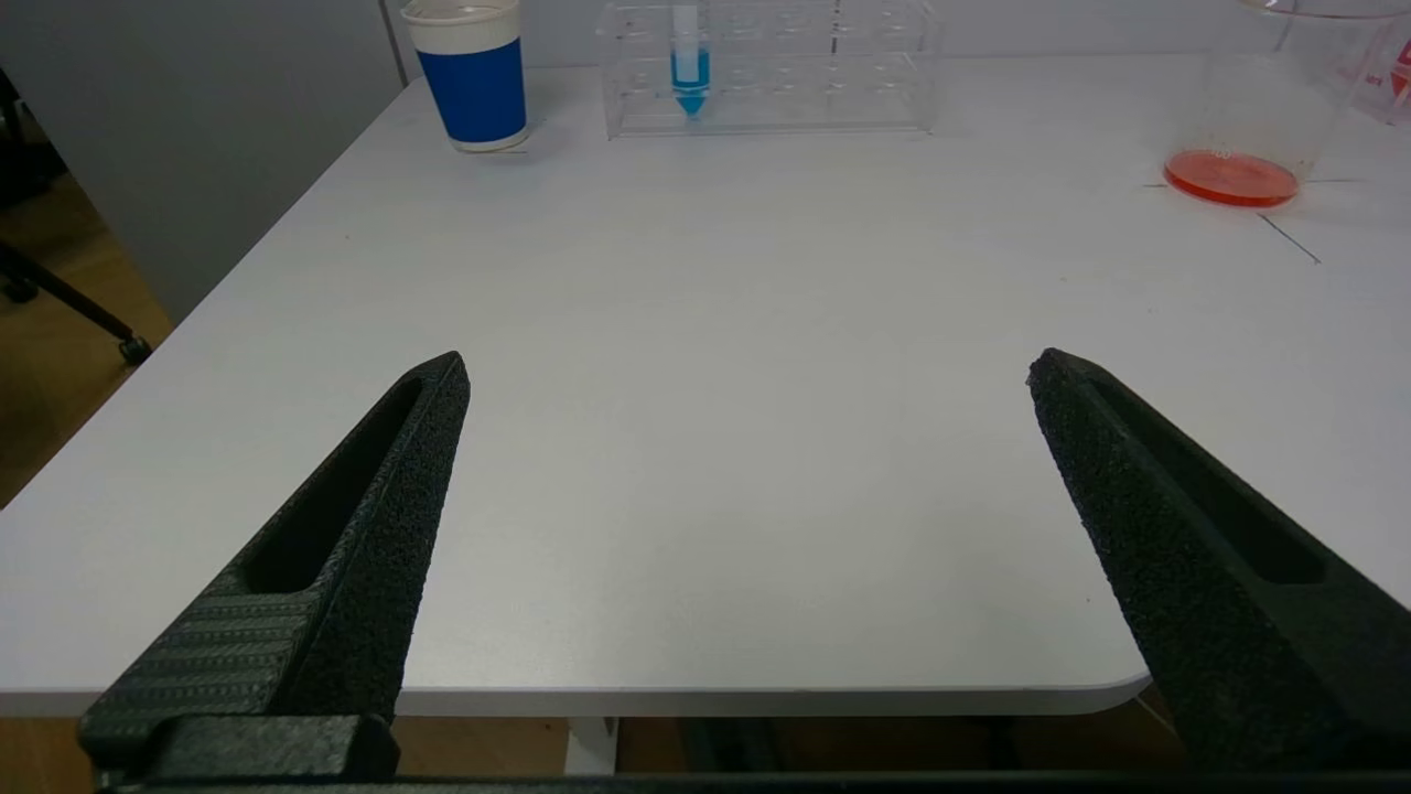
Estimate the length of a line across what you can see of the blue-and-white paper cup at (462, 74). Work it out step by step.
Real span ≈ 6.6 cm
Endpoints: (427, 77), (522, 70)
Span in pixels = √((522 − 427)² + (77 − 70)²) = 95 px
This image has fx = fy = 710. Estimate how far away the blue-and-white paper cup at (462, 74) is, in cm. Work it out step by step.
Distance = focal length × real span / span in pixels = 710 × 6.6 / 95 = 49.3 cm
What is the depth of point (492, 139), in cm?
52.7
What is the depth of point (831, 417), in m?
0.31
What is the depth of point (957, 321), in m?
0.35
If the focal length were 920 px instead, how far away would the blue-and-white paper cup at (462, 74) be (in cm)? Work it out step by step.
Distance = focal length × real span / span in pixels = 920 × 6.6 / 95 = 63.9 cm
